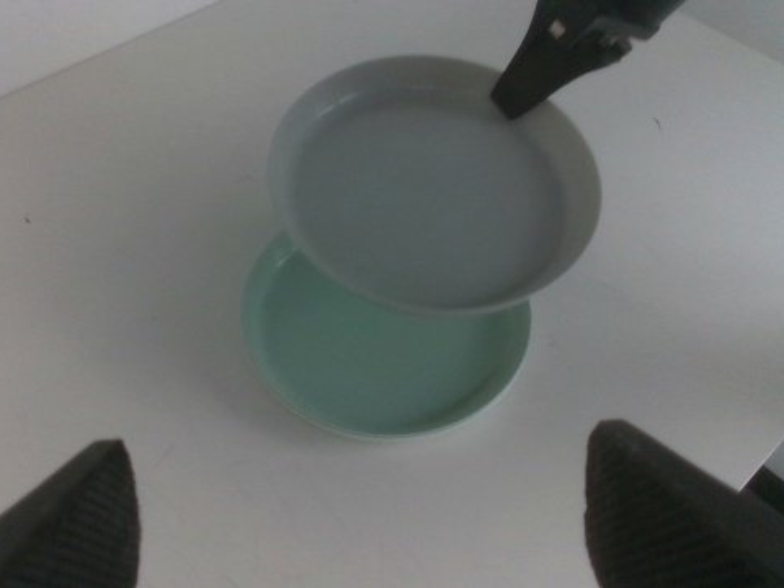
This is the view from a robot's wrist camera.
Before grasping the green bowl near column 386, row 373, does the gripper need to go left? Reply YES or NO.
Answer:
NO
From the fingertips, how far forward (along the gripper axis) is the green bowl near column 386, row 373 in cm?
Answer:
31.3
